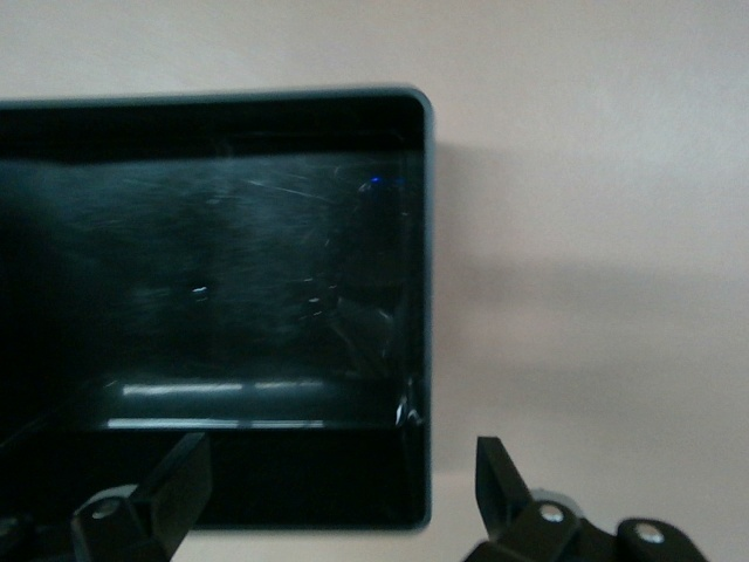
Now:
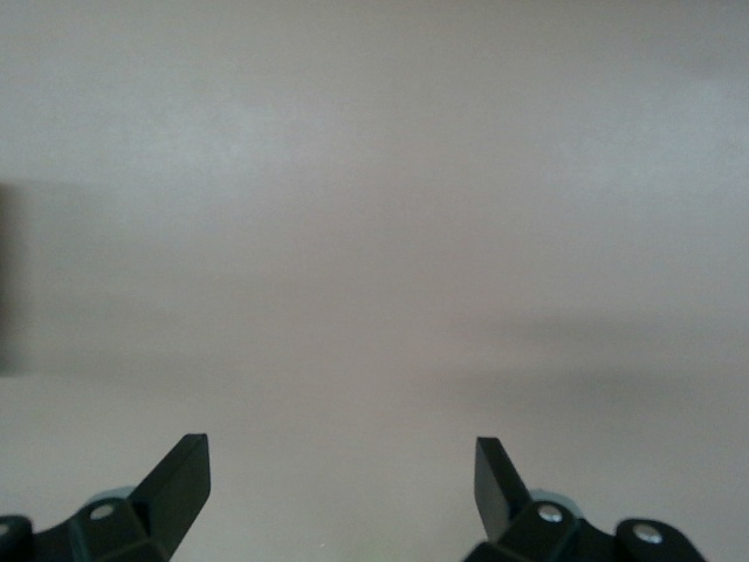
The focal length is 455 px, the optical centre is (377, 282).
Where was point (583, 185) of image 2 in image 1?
[627, 167]
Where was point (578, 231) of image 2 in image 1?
[610, 245]
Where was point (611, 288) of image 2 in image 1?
[654, 342]
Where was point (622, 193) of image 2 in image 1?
[691, 185]
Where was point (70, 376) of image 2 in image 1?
out of view
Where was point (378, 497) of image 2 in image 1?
out of view
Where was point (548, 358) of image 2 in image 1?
[541, 444]
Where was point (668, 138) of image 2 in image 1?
out of view
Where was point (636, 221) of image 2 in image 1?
[709, 235]
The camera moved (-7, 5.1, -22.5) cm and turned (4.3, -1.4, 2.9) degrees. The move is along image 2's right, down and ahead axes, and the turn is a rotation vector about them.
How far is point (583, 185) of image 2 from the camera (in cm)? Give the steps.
In image 1: (627, 167)
Lens distortion: small
With the camera's turn undone = (627, 167) rotated by (-4.3, 1.4, -2.9) degrees = (632, 189)
Parallax in x = 632 - 583 = 49 px
Pixels from centre = 632 - 377 = 255 px
Depth = (focal length × move right - pixels from centre × move ahead) / parallax = (455 × (-7) - 255 × (-22.5)) / 49 = (-3185 - (-5737.5)) / 49 = 2552.5 / 49 = 52.1 cm
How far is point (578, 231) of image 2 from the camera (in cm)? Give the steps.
In image 1: (610, 245)
Lens distortion: small
With the camera's turn undone = (610, 245) rotated by (-4.3, 1.4, -2.9) degrees = (622, 267)
Parallax in x = 622 - 578 = 44 px
Pixels from centre = 622 - 377 = 245 px
Depth = (focal length × move right - pixels from centre × move ahead) / parallax = (455 × (-7) - 245 × (-22.5)) / 44 = (-3185 - (-5512.5)) / 44 = 2327.5 / 44 = 52.9 cm
